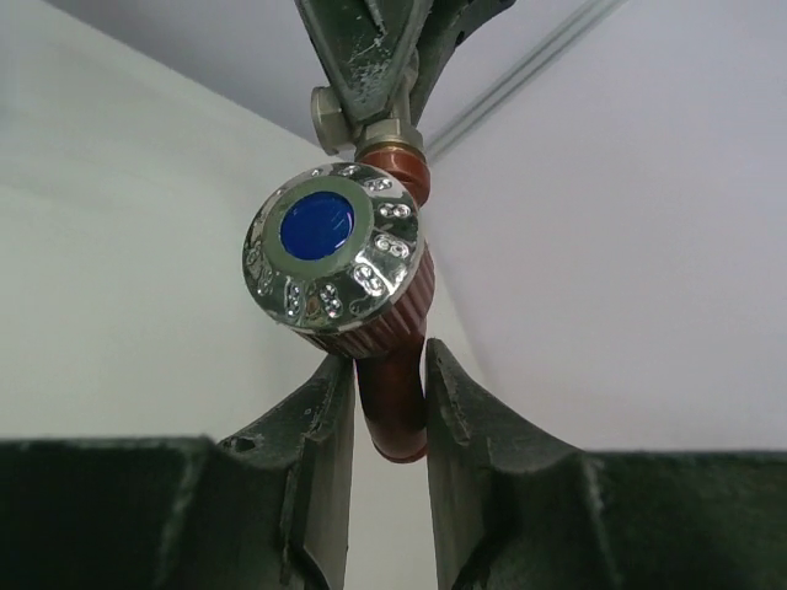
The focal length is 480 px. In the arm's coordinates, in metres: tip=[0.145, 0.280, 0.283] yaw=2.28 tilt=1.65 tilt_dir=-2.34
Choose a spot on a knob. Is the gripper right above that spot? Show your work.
Knob: pixel (337, 261)
Going straight down, the gripper lands at: (54, 558)
Error right in the picture: about -0.045 m, ignoring height (the point only appears right of the landing spot because of the viewpoint)
Error up in the picture: about -0.018 m, ignoring height (the point only appears above the landing spot because of the viewpoint)
Picture right, in the arm's axes = (cos(yaw), sin(yaw)) = (cos(2.28), sin(2.28)) = (-0.651, 0.759)
Picture up, in the arm's axes = (-sin(yaw), cos(yaw)) = (-0.759, -0.651)
Move = error right * picture right + error up * picture up = -0.045 * (-0.651, 0.759) + (-0.018) * (-0.759, -0.651) = (0.043, -0.022) m
New position = tip + move = (0.145, 0.280) + (0.043, -0.022) = (0.188, 0.258) m
Length of the move = sqrt(0.043^2 + (-0.022)^2) = 0.048 m
Lined up (within 0.02 m)? 0.048 >= 0.02, so no
